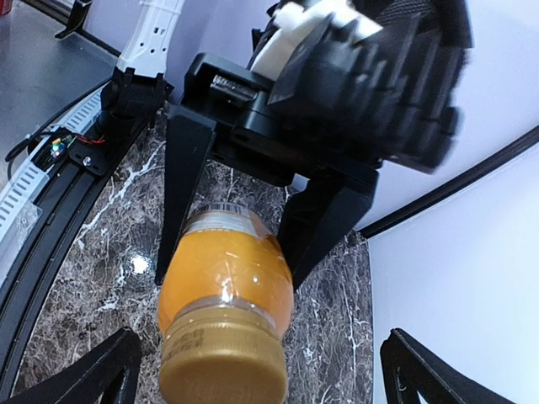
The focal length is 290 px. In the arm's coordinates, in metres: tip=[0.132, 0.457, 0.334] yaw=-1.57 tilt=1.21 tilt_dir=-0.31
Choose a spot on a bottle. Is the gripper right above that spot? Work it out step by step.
Bottle: at (227, 296)
Where the gripper would land: (262, 349)
Error right in the picture ~ -0.018 m
Error up in the picture ~ 0.016 m
Picture right, in the arm's axes = (cos(yaw), sin(yaw)) = (cos(-1.57), sin(-1.57)) = (0.001, -1.000)
Picture up, in the arm's axes = (-sin(yaw), cos(yaw)) = (1.000, 0.001)
Move = error right * picture right + error up * picture up = -0.018 * (0.001, -1.000) + 0.016 * (1.000, 0.001) = (0.016, 0.018) m
Target = tip + move = (0.132, 0.457) + (0.016, 0.018) = (0.148, 0.475) m
Length of the move = sqrt(0.016**2 + 0.018**2) = 0.024 m
Lined up (within 0.02 m)? 0.024 >= 0.02, so no
